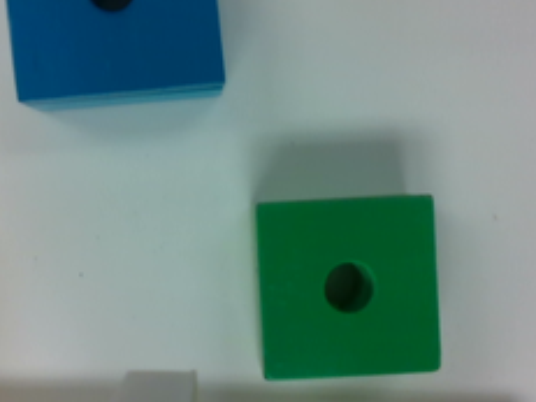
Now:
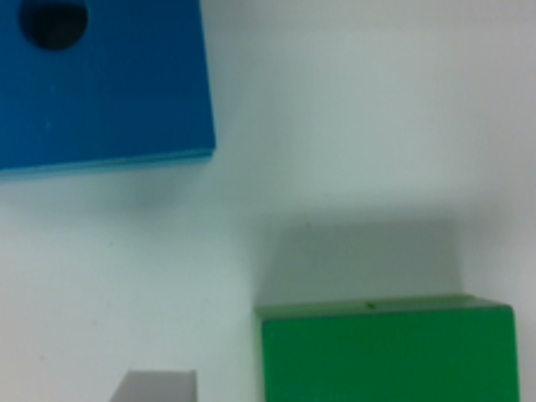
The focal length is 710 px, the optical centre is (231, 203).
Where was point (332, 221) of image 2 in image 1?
[311, 141]
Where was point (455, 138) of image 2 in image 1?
[403, 80]
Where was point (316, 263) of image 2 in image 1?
[298, 172]
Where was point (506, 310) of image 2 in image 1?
[428, 198]
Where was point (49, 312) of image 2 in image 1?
[104, 204]
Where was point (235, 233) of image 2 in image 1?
[239, 149]
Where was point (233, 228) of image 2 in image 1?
[237, 146]
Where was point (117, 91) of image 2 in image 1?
[155, 41]
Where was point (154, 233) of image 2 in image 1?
[179, 148]
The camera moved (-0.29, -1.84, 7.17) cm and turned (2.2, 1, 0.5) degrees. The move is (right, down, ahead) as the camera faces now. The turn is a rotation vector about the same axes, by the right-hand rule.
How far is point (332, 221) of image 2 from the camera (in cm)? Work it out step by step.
Match in image 1: (311, 141)
Lens distortion: small
With the camera's turn undone = (311, 141) rotated by (-2.2, -1, -0.5) degrees = (298, 168)
Shift in y = 168 - 221 = -53 px
Pixels from centre = 168 - 203 = -35 px
Depth = (focal length * move down - pixels from centre * move ahead) / shift = (710 * (-1.84) - (-35) * 7.17) / (-53) = (-1306.4 - (-250.95)) / (-53) = -1055.45 / (-53) = 19.9 cm
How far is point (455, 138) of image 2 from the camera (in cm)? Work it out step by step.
Match in image 1: (403, 80)
Lens distortion: small
With the camera's turn undone = (403, 80) rotated by (-2.2, -1, -0.5) degrees = (388, 107)
Shift in x = 388 - 455 = -67 px
Pixels from centre = 388 - 231 = 157 px
Depth = (focal length * move right - pixels from centre * move ahead) / shift = (710 * (-0.29) - 157 * 7.17) / (-67) = (-205.9 - 1125.69) / (-67) = -1331.59 / (-67) = 19.9 cm
